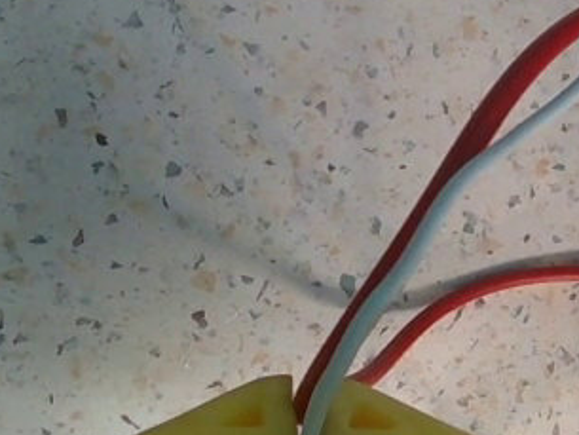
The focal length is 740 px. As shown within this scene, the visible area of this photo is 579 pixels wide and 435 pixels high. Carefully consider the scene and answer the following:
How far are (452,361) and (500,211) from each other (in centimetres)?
3.1

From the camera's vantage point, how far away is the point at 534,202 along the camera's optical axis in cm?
14.8

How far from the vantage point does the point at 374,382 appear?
0.462 feet

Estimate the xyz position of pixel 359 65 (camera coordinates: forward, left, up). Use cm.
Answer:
(13.3, -1.3, 2.8)

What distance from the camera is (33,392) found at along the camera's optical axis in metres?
0.124

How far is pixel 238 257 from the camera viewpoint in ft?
0.430

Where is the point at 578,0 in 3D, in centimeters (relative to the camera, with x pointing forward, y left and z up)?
(14.5, -5.8, 4.4)

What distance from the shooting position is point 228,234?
0.130 meters

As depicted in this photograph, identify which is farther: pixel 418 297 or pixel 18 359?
pixel 418 297

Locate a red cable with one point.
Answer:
[505, 88]

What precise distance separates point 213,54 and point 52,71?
2.7 cm

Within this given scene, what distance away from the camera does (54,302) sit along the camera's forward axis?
0.403 ft

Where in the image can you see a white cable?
(486, 156)

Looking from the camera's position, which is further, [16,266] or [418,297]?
[418,297]

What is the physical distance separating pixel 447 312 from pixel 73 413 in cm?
7.0

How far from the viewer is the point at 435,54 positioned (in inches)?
5.40

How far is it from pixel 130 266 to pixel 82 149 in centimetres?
2.1

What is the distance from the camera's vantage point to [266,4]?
127 millimetres
